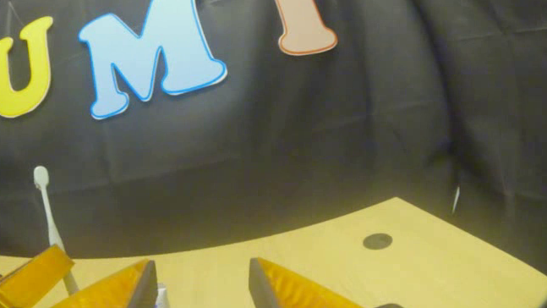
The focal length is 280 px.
Find the depth of the spot at pixel (x=244, y=227). ~0.615 m
Find the depth of the spot at pixel (x=94, y=272). ~0.423 m
Find the depth of the spot at pixel (x=210, y=261). ~0.458 m
Find the depth of the spot at pixel (x=118, y=191). ~0.560 m
Find the depth of the spot at pixel (x=331, y=241). ~0.469 m
Find the depth of the spot at pixel (x=330, y=6). ~0.593 m
what is distance of the spot at pixel (x=312, y=155) to the camera ~0.624 m
What's the as-the-crow-flies distance from the spot at pixel (x=94, y=272) to the spot at pixel (x=312, y=155)? ~0.566 m
